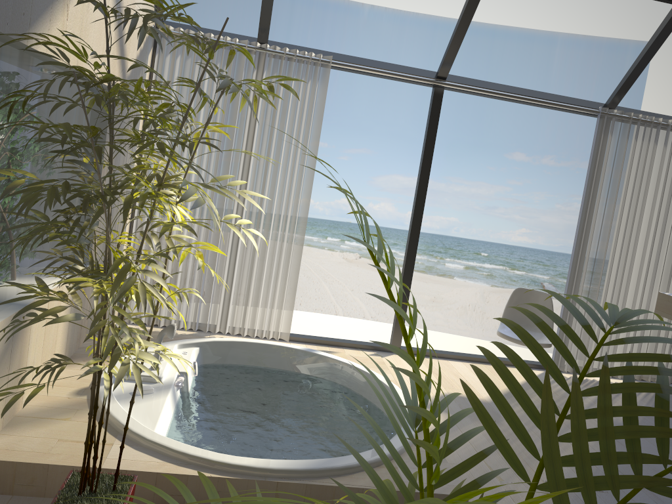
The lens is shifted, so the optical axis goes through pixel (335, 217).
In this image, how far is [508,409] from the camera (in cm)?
78

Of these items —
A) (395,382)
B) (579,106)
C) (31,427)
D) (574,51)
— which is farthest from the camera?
(574,51)

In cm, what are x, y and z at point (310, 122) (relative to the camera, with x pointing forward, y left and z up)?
(410, 18, 67)

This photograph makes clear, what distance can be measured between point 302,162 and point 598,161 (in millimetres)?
2292

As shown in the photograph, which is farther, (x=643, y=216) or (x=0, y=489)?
(x=643, y=216)

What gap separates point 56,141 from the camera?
61.1 inches

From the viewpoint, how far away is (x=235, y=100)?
4048mm

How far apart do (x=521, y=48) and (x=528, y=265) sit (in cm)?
537

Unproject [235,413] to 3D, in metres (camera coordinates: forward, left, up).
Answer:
(2.94, 0.51, -0.99)

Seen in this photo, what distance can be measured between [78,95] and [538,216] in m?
13.3

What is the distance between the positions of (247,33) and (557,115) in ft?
25.5

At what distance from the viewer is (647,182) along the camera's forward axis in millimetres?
4507

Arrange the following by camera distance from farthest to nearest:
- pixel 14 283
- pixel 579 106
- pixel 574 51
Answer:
1. pixel 574 51
2. pixel 579 106
3. pixel 14 283

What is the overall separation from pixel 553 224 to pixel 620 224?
10.4 metres

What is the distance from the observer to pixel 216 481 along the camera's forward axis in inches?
84.4

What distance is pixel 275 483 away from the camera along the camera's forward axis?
85.5 inches

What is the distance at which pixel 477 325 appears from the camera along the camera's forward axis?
584 inches

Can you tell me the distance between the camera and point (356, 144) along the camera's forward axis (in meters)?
14.6

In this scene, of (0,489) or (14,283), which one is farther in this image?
(0,489)

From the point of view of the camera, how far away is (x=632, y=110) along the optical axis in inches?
181

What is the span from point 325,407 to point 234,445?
71cm

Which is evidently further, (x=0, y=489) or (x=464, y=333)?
(x=464, y=333)

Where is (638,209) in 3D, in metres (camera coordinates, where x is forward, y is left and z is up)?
(4.54, -2.37, 0.06)
